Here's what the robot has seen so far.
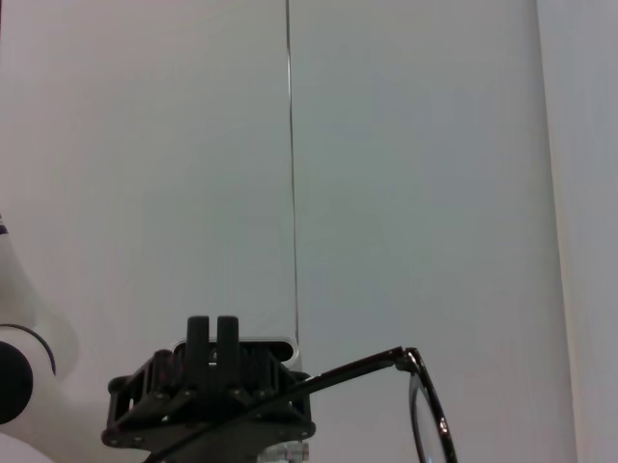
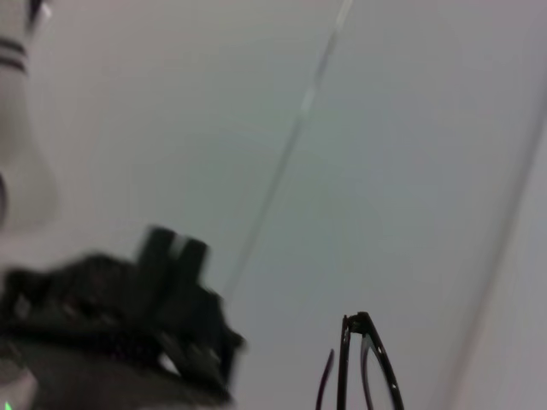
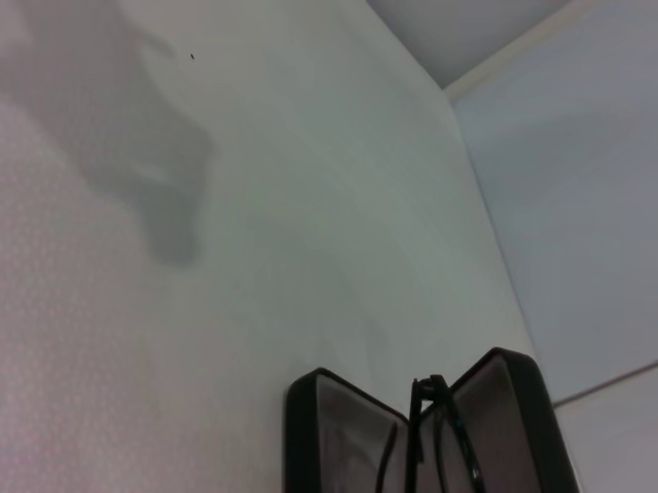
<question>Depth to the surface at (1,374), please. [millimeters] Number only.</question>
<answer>151</answer>
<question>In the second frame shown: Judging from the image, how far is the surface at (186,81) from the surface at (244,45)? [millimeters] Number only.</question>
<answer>96</answer>
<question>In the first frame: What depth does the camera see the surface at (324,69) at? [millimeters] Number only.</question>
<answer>793</answer>
